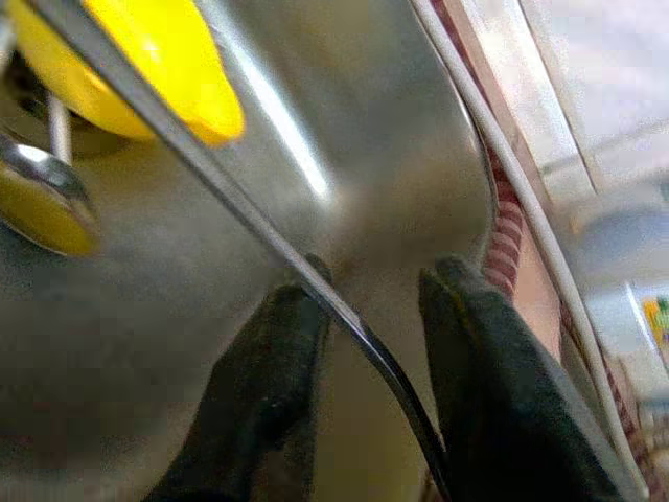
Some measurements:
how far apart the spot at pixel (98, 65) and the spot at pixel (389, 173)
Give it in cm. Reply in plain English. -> The segment joining the spot at pixel (98, 65) and the spot at pixel (389, 173) has a length of 24.2 cm.
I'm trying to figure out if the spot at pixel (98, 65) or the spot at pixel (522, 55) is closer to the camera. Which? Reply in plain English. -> In this photo, of the spot at pixel (98, 65) and the spot at pixel (522, 55), the one closer to the camera is the spot at pixel (98, 65).
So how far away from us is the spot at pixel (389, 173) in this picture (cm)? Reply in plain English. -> Seen from the camera, the spot at pixel (389, 173) lies at a depth of 29.3 cm.
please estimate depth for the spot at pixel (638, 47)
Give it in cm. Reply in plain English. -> The camera is separated from the spot at pixel (638, 47) by 29.4 cm.
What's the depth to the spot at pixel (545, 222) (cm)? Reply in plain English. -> The z-distance from the camera to the spot at pixel (545, 222) is 27.5 cm.
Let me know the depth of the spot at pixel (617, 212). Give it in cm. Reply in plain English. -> From the lens, the spot at pixel (617, 212) is about 26.0 cm away.
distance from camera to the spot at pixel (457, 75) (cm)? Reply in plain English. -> The z-distance from the camera to the spot at pixel (457, 75) is 25.3 cm.
